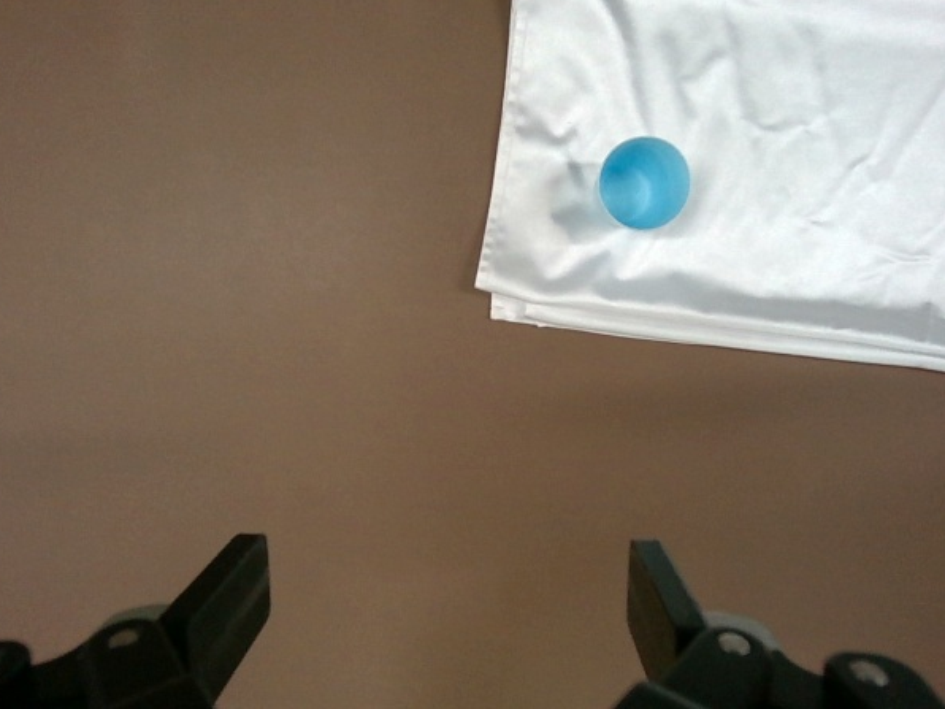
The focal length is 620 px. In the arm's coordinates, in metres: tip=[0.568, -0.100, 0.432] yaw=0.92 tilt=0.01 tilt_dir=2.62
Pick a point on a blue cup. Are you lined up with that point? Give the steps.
Blue cup: pixel (644, 184)
Spot straight below the gripper: (479, 363)
Gap right in the image: about 0.139 m
Gap up in the image: about 0.155 m
Image right, in the arm's axes = (cos(yaw), sin(yaw)) = (cos(0.92), sin(0.92)) = (0.606, 0.796)
Image up, in the arm's axes = (-sin(yaw), cos(yaw)) = (-0.796, 0.606)
Move = gap right * image right + gap up * image up = 0.139 * (0.606, 0.796) + 0.155 * (-0.796, 0.606) = (-0.039, 0.205) m
Target = tip + move = (0.568, -0.100) + (-0.039, 0.205) = (0.529, 0.105) m
Length of the move = sqrt((-0.039)^2 + 0.205^2) = 0.209 m
Lined up (within 0.02 m)? 0.209 >= 0.02, so no
